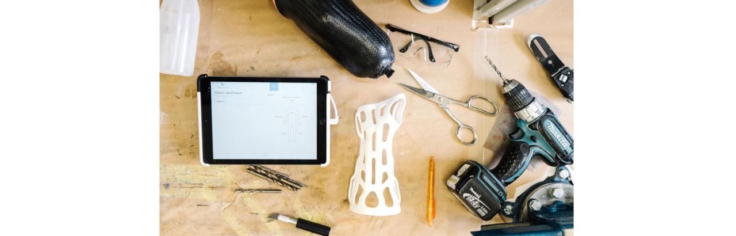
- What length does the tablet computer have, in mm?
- 248 mm
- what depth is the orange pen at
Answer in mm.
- 845 mm
